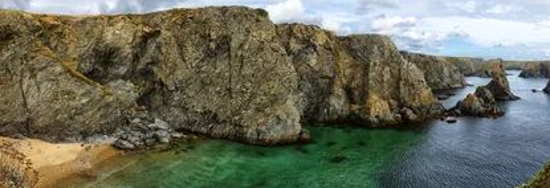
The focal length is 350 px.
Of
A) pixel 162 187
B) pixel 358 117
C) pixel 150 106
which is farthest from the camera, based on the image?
pixel 358 117

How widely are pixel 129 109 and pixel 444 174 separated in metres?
36.7

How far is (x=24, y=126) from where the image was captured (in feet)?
113

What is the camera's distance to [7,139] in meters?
32.2

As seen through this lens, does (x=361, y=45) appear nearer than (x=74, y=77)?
No

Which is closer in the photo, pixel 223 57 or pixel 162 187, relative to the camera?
pixel 162 187

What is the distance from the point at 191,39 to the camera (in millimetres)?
47610

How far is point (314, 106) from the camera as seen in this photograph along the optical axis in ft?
190

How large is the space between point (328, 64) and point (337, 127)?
42.4 feet

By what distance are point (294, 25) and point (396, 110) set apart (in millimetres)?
23202

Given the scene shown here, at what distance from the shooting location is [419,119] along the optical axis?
192 ft

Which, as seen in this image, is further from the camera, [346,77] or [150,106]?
[346,77]

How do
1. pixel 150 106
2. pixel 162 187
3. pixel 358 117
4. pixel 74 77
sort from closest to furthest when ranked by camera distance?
pixel 162 187, pixel 74 77, pixel 150 106, pixel 358 117

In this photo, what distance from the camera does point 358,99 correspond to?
59.5m

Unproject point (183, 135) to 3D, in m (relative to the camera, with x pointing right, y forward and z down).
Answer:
(-10.94, 42.29, 5.03)

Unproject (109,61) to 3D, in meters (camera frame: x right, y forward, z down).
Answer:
(-21.03, 45.17, -4.15)

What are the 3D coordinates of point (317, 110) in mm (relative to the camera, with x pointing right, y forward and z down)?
(7205, 57726, 2769)

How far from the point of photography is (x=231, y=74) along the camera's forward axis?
1877 inches

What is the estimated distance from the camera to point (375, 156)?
3820 centimetres

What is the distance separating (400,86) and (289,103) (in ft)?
90.3

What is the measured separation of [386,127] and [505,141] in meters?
15.9

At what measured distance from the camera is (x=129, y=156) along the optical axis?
33.6 meters

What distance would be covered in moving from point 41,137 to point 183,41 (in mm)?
19858
